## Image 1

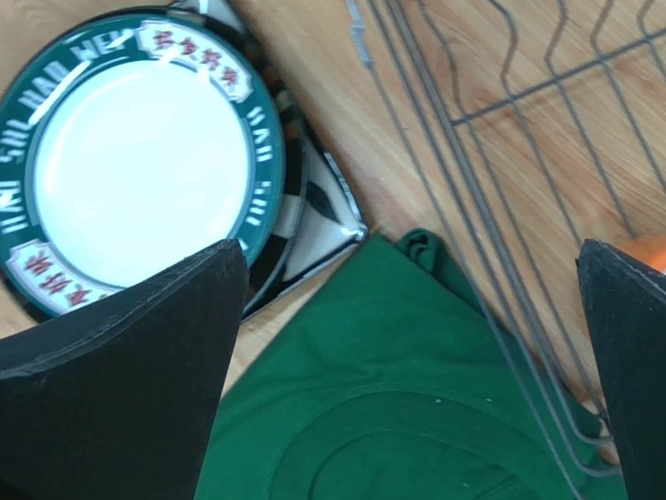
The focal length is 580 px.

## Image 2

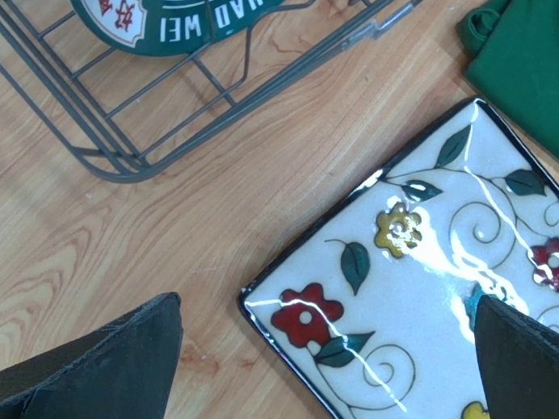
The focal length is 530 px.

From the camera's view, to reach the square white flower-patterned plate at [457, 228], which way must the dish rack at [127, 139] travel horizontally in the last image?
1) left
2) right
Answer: 2
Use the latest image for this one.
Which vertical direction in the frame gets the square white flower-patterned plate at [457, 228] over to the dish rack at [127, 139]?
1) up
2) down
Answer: 1
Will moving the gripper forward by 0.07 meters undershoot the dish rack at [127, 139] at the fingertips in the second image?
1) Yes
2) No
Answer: 1
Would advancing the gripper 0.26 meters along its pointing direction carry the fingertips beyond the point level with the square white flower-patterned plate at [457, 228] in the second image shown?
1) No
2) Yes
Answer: 2
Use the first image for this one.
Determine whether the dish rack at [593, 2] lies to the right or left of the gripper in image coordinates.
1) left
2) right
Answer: 2
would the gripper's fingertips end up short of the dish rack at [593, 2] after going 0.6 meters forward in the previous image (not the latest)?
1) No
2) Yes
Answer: 1
